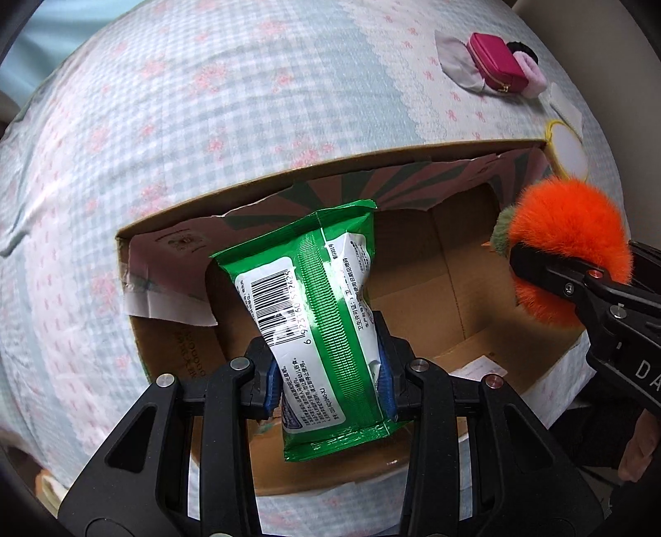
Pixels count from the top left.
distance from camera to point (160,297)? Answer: About 4.9 inches
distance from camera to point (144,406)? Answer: About 2.0 inches
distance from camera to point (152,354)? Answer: About 4.2 inches
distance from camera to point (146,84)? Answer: About 8.2 inches
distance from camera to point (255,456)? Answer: About 5.2 inches
